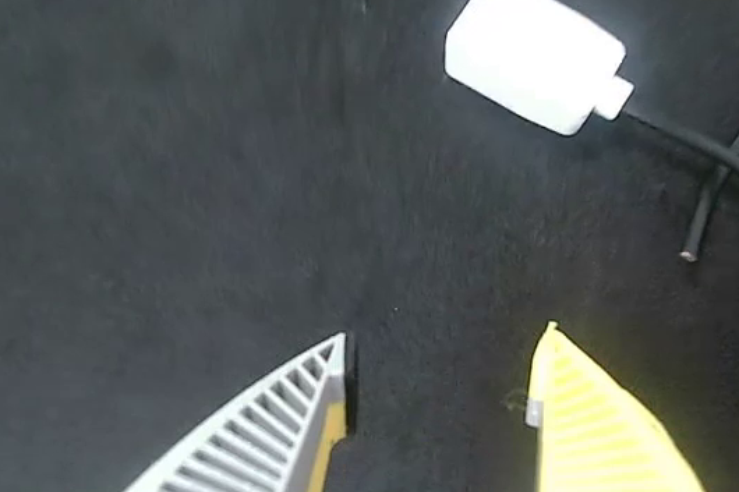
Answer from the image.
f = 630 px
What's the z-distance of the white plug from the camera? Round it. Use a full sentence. Seen from the camera, the white plug lies at a depth of 19cm.
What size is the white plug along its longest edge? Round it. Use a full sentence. Along its longest axis, the white plug measures 6cm.
